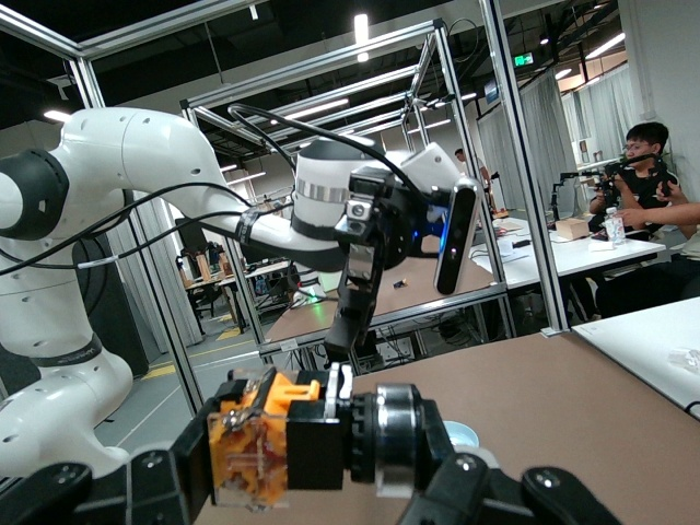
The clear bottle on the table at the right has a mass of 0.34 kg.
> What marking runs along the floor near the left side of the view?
Yellow and white lines
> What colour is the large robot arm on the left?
The large robot arm on the left is mostly white.
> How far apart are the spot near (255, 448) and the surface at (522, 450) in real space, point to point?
787 mm
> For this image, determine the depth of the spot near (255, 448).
134 mm
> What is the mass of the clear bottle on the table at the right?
0.34 kg
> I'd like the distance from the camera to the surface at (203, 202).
489 mm
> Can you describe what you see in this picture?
A large robot arm stands beside a brown-topped table in a workshop with metal frames, with black and orange mechanical parts close to the camera and a person sitting at a white table on the right.
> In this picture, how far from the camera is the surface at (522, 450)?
780 mm
